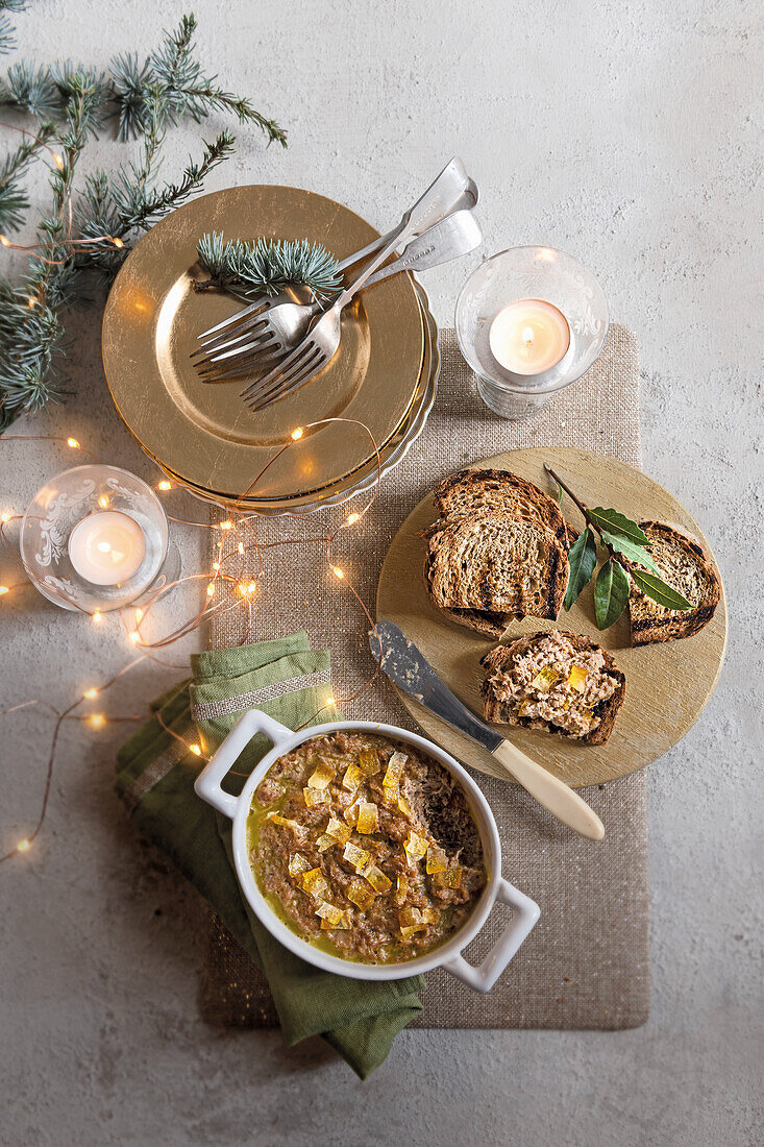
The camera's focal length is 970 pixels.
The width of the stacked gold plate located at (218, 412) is 19.8 centimeters.
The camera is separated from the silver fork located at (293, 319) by 56.7 centimeters.
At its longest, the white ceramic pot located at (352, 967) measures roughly 19.7 centimeters.
